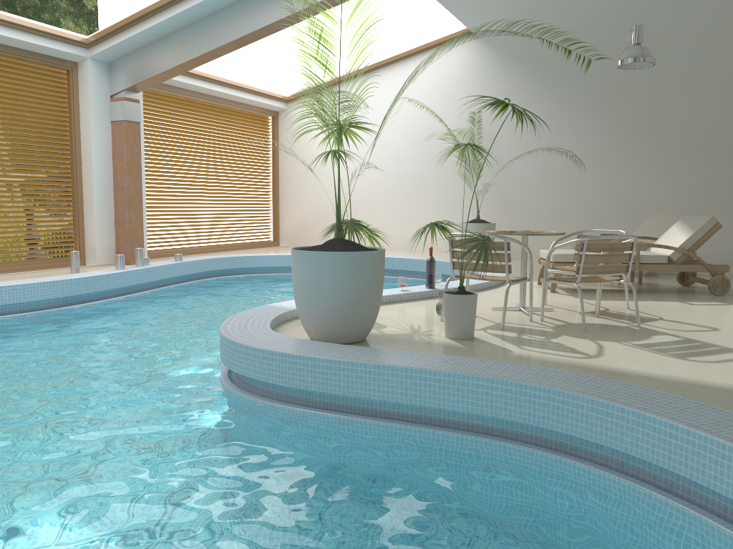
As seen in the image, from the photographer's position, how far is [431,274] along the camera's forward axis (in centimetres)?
666

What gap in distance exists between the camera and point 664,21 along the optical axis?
10.7 meters

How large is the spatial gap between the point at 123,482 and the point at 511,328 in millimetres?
3133

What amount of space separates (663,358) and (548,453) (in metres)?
1.38

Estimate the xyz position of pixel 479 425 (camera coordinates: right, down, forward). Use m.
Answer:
(0.61, 0.81, 3.40)

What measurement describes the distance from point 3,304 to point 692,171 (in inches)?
411

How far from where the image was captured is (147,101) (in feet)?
35.9

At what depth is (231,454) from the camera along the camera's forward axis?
3.07m

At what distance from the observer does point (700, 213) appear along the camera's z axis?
10782mm

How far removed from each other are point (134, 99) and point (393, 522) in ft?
29.2

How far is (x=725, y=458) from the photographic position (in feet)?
7.78

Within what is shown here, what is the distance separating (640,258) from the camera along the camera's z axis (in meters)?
6.94

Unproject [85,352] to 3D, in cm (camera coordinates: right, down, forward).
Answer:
(-227, 63, 514)

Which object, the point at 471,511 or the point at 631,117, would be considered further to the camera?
the point at 631,117

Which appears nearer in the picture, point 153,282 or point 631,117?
point 153,282

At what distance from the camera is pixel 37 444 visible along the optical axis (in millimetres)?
3184

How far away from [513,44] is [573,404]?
10272mm

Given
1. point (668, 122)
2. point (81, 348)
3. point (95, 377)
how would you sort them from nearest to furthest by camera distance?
point (95, 377)
point (81, 348)
point (668, 122)

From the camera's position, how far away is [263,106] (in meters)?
13.5

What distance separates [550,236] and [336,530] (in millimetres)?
10299

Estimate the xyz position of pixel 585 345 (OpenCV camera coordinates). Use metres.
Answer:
(1.50, 0.49, 4.35)

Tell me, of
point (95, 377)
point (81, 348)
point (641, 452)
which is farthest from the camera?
point (81, 348)

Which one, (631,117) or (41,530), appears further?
(631,117)
